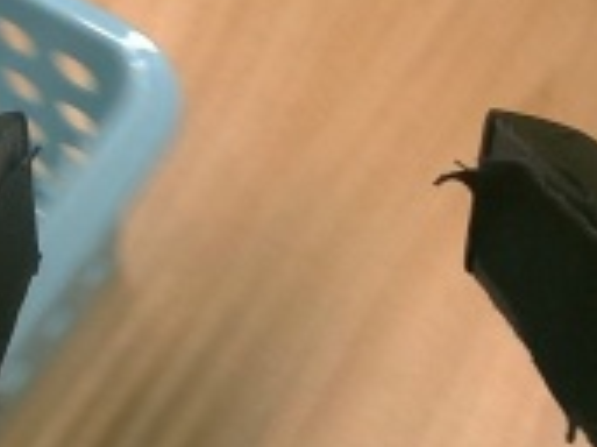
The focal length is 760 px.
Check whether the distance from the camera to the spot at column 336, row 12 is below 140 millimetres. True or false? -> false
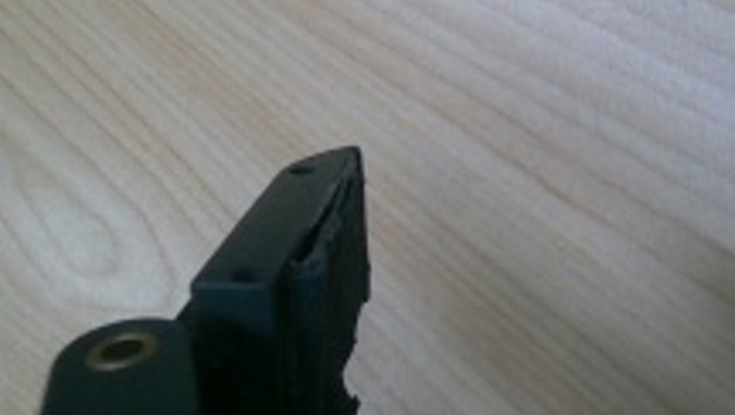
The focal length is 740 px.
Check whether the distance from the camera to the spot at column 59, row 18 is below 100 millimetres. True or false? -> false
